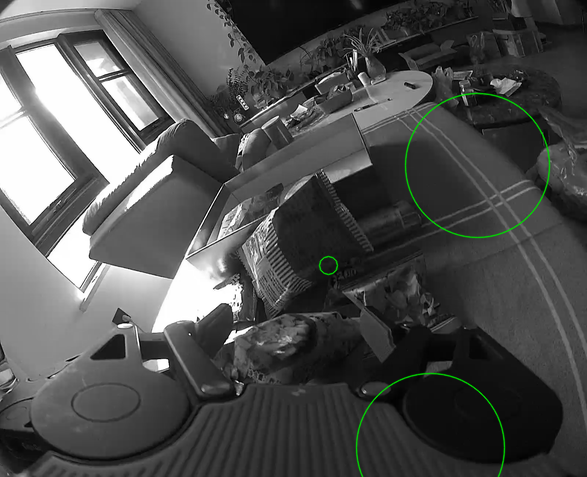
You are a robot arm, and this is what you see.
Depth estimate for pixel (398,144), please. About 14.7 in
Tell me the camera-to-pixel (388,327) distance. About 3.7 in
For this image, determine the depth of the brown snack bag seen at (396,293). About 7.4 in
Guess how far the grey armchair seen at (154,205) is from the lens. About 25.5 in
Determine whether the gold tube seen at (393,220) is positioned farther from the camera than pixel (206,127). No
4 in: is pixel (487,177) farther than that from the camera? Yes
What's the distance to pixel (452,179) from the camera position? About 10.3 in
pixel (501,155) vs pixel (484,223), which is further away Pixel (501,155)
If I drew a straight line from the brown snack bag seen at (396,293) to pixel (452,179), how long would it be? About 6.4 in
